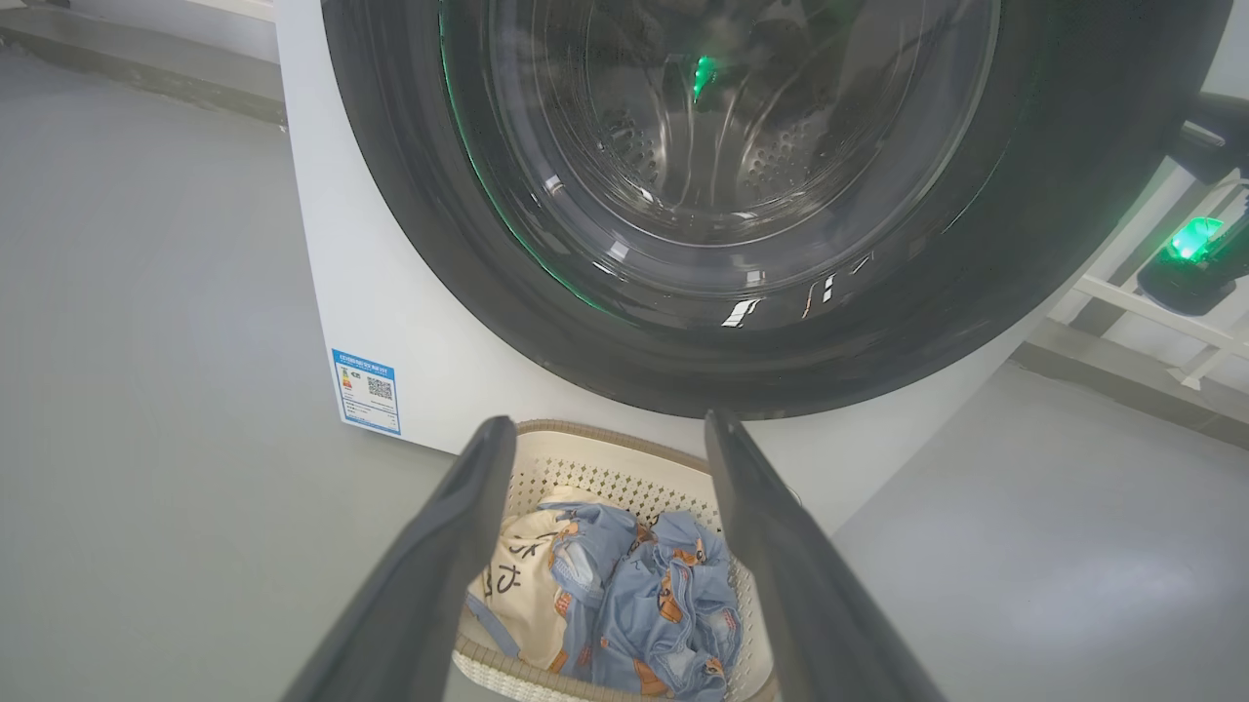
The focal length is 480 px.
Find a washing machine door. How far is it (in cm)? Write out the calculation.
Position in the image: (1024, 244)
Endpoints: (390, 210), (1125, 210)
Size in the image = 1125 − 390 = 735 px
Actual size ≈ 46.7 cm
Depth = focal length × actual size ÷ size in the image = 480 × 46.7 ÷ 735 = 30.5 cm
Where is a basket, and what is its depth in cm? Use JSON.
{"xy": [605, 467], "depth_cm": 51.6}
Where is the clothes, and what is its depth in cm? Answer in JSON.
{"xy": [643, 595], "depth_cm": 43.0}
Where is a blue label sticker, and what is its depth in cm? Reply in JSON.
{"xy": [367, 390], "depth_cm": 51.9}
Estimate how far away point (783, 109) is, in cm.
33.4
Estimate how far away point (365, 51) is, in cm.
28.8
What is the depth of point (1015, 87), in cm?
25.4
